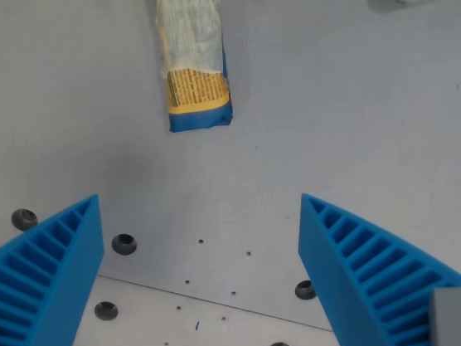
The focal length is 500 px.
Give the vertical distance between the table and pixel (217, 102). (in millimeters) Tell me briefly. It's 24 millimeters up.
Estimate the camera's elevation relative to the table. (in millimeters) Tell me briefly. The camera is at 308 millimeters.
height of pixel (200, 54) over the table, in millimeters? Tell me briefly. It's 27 millimeters up.
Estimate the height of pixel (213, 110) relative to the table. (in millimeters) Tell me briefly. It's 23 millimeters up.
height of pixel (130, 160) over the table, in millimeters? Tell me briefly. It's 0 millimeters up.
